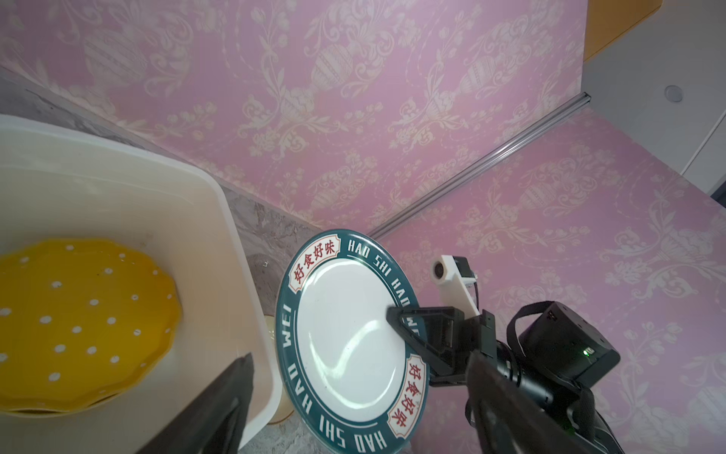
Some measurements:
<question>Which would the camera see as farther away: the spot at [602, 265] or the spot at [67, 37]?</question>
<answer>spot at [602, 265]</answer>
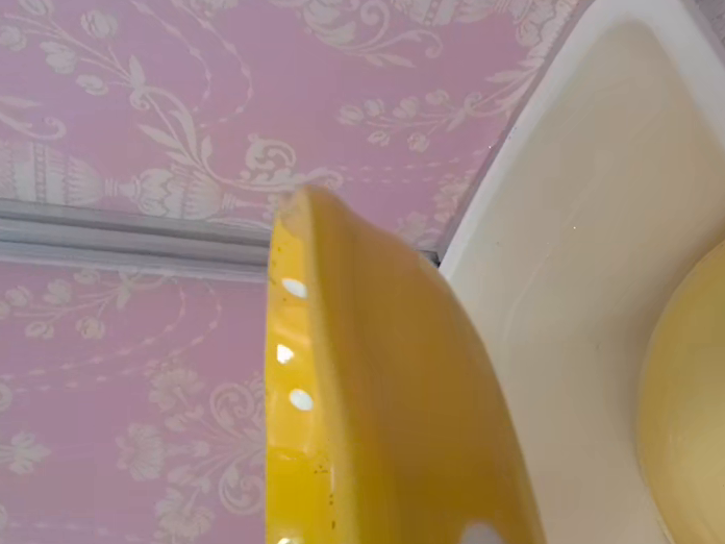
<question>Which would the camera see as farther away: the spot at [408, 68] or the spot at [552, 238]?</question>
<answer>spot at [408, 68]</answer>
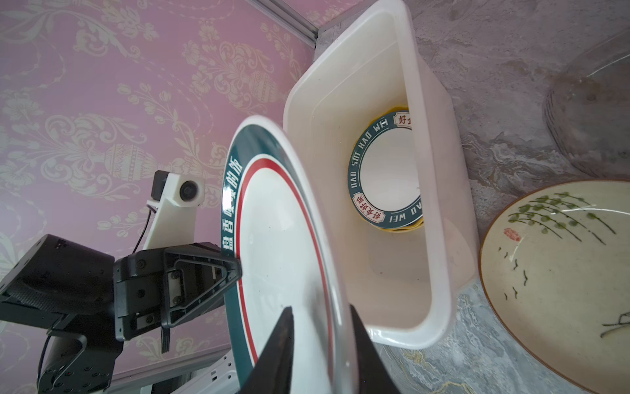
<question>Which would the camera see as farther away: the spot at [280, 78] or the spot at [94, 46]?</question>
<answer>spot at [280, 78]</answer>
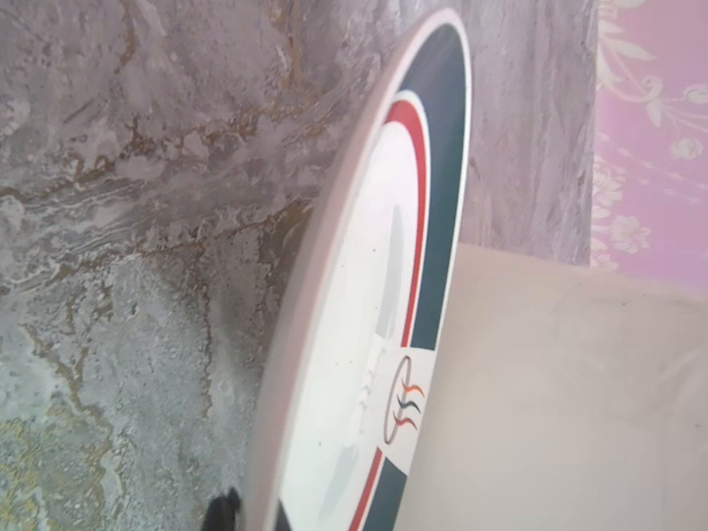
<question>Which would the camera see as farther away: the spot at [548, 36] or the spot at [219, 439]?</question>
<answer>spot at [548, 36]</answer>
